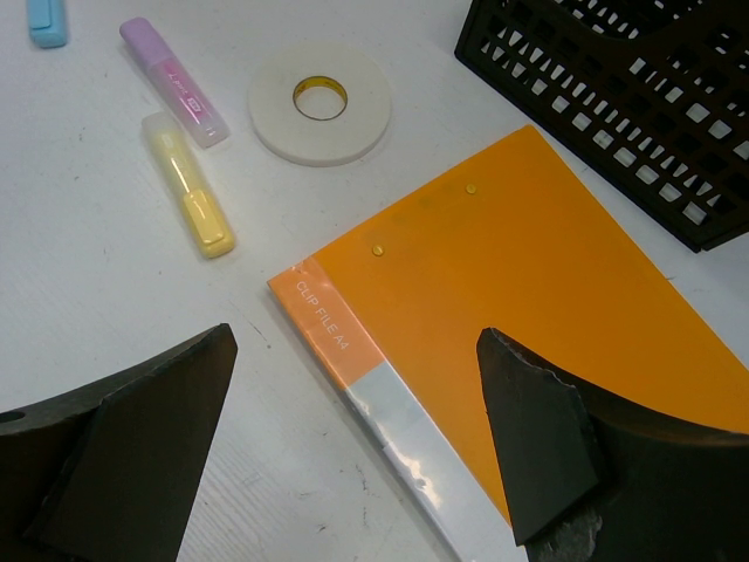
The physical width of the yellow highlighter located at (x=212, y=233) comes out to 2.2 cm.
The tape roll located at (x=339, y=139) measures 10.8 cm across.
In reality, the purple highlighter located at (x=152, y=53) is 2.7 cm wide.
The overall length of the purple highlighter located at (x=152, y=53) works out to 11.6 cm.
